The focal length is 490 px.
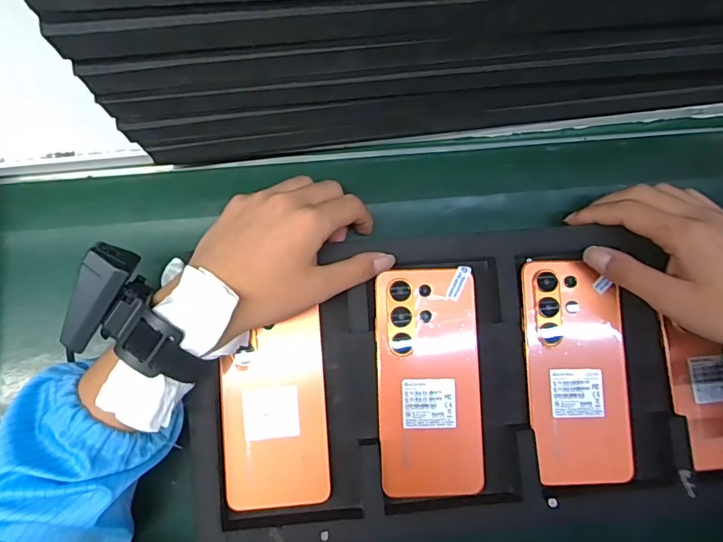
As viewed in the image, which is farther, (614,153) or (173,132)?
(614,153)

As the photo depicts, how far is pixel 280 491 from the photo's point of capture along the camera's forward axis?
0.361 meters

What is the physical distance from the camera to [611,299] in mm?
393

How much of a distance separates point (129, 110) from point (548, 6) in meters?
0.256

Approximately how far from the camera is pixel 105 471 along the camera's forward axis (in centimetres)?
29.8

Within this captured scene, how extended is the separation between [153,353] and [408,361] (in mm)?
182

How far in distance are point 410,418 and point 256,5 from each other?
28.9 centimetres

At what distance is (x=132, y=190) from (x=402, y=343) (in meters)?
0.247

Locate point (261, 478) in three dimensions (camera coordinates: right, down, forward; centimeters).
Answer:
(-7.4, 15.3, 36.2)

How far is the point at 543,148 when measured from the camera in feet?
1.410

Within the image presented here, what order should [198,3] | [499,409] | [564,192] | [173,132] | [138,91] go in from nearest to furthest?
[198,3], [138,91], [173,132], [499,409], [564,192]

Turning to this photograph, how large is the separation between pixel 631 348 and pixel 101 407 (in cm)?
38.3

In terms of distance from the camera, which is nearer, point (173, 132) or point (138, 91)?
point (138, 91)

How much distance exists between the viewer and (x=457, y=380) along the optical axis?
377mm

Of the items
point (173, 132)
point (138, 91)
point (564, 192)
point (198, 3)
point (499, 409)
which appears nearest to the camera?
point (198, 3)

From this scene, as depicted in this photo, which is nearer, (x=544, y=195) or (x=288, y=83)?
(x=288, y=83)

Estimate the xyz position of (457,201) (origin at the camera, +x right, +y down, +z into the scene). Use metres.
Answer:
(0.082, -0.059, 0.423)

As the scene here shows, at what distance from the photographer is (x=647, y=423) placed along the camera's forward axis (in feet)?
1.249

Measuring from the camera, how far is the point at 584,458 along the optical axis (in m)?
0.376

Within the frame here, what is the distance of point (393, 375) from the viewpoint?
1.236 feet

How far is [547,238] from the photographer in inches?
15.19

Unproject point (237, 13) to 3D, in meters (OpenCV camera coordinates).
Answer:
(-0.062, -0.128, 0.246)

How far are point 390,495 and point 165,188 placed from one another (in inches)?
11.70
